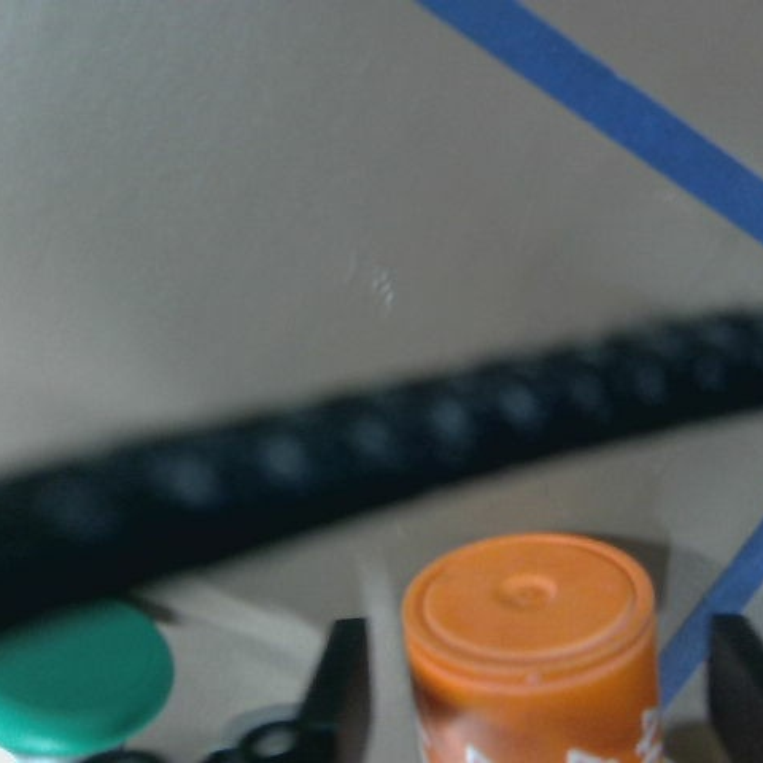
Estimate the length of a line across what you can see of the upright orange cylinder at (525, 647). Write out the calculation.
Physical size ~ 4.6 cm
Opposite edges: (404, 647), (657, 647)
Size in the image = 657 - 404 = 253 px
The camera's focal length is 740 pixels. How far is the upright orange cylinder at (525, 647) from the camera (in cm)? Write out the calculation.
Depth = focal length * physical size / size in the image = 740 * 4.6 / 253 = 13.5 cm
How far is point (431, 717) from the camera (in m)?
0.130
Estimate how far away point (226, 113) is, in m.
0.135
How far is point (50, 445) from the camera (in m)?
0.149
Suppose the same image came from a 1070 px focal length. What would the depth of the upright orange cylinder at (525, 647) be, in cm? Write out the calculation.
Depth = focal length * physical size / size in the image = 1070 * 4.6 / 253 = 19.5 cm
